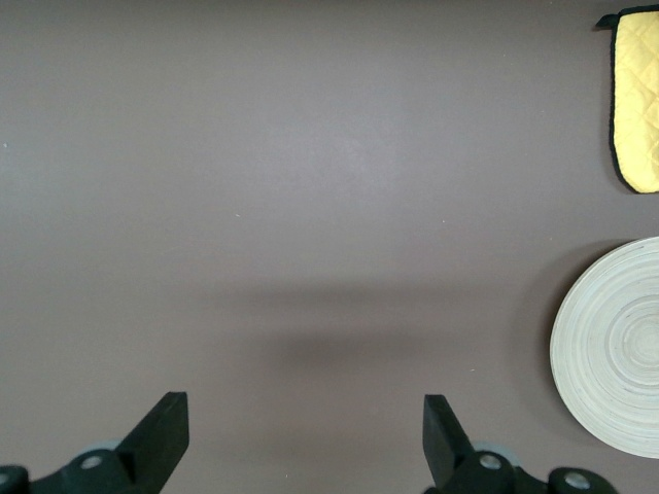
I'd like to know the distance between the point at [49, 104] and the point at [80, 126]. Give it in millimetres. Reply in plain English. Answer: The direct distance between the point at [49, 104] and the point at [80, 126] works out to 50 millimetres.
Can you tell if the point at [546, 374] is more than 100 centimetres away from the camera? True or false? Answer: False.
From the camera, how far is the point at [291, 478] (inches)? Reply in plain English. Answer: The depth of the point at [291, 478] is 23.0 inches.
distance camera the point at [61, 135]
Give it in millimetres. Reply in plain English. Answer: In this image, the depth of the point at [61, 135] is roughly 544 millimetres.
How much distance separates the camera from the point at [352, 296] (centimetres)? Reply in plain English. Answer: The depth of the point at [352, 296] is 55.0 centimetres.
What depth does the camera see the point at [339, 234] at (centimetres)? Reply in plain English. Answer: The point at [339, 234] sits 54.2 centimetres from the camera.
